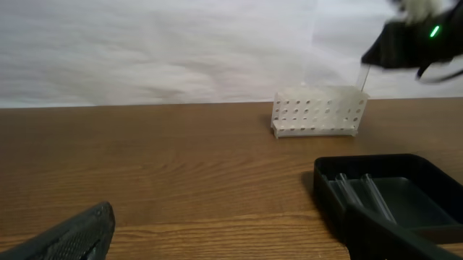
[request] Quick one: lateral offset from the jaws to the test tube seen at 369,184, in millimeters?
[reply] 210 mm to the right
[request] Ignoring left-right and up-down, how far ahead of the fingers along the gripper's axis is the test tube seen at 369,184, in millimeters?
[reply] 232 mm
